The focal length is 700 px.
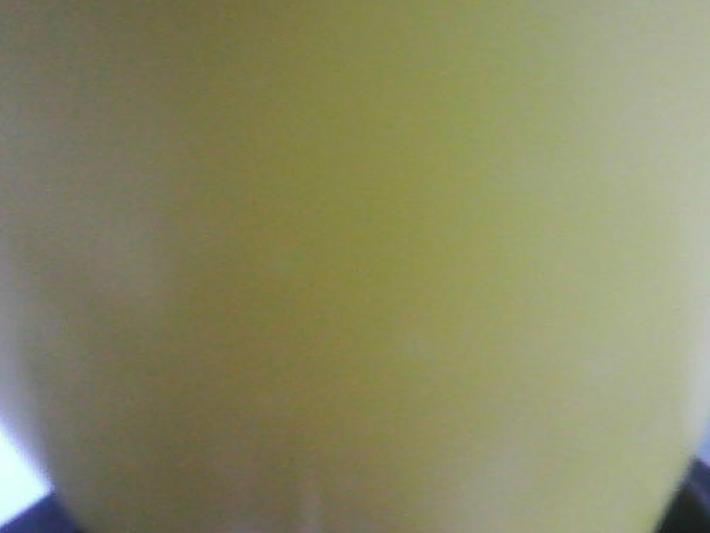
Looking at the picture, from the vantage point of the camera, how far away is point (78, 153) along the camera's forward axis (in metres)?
0.040

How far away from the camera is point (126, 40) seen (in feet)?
0.125

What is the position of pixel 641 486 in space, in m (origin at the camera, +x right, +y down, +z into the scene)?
(0.022, 0.017, 0.055)

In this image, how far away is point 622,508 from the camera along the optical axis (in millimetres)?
55

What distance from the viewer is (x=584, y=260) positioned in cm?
4.3

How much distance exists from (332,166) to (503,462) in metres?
0.023

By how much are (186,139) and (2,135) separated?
0.011m

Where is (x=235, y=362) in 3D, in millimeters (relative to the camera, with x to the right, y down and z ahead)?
(-7, 6, 44)

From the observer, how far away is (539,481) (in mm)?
49

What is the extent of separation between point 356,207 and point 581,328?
17mm

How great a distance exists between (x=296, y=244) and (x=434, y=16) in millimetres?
15

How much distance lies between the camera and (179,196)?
0.040 m

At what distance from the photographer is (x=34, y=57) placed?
1.51 inches

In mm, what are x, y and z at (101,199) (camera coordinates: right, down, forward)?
(-15, -4, 41)

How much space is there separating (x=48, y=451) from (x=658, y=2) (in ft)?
0.167

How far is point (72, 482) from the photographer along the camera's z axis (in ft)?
0.175

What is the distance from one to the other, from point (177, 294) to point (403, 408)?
16 millimetres

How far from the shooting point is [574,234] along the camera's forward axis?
0.139 feet
